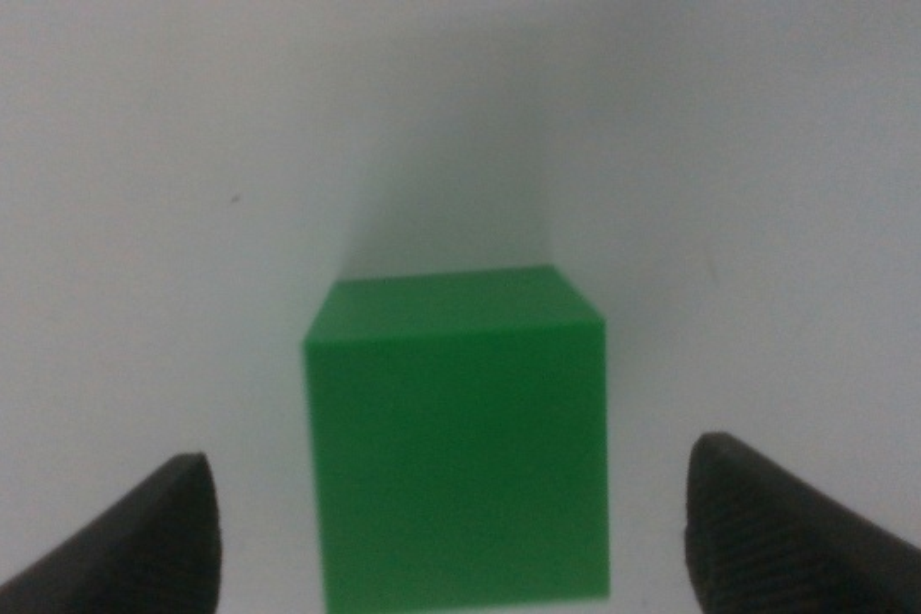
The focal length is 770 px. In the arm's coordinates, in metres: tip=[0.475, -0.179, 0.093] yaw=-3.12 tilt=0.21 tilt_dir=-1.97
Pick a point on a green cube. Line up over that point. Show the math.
Green cube: at (459, 439)
Going straight down, the gripper lands at: (451, 483)
Offset right in the image ≈ 0.002 m
Offset up in the image ≈ 0.008 m
Image right, in the arm's axes = (cos(yaw), sin(yaw)) = (cos(-3.12), sin(-3.12)) = (-1.000, -0.022)
Image up, in the arm's axes = (-sin(yaw), cos(yaw)) = (0.022, -1.000)
Move = offset right × image right + offset up × image up = 0.002 × (-1.000, -0.022) + 0.008 × (0.022, -1.000) = (-0.002, -0.008) m
Target = tip + move = (0.475, -0.179) + (-0.002, -0.008) = (0.473, -0.187) m
Length of the move = √((-0.002)² + (-0.008)²) = 0.008 m
Lined up before the move (within 0.02 m)? 0.008 < 0.02, so yes
